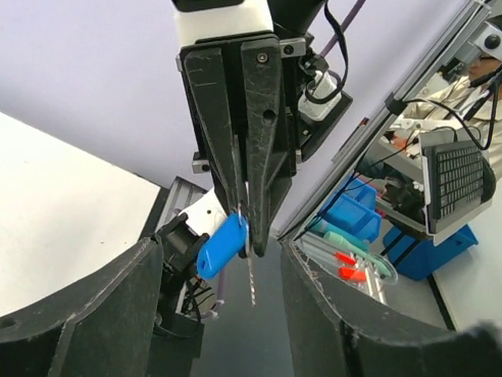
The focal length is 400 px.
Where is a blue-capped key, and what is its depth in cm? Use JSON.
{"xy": [227, 242], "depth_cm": 21.9}
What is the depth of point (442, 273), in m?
2.810
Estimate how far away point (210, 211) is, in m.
0.604
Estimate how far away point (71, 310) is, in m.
0.083
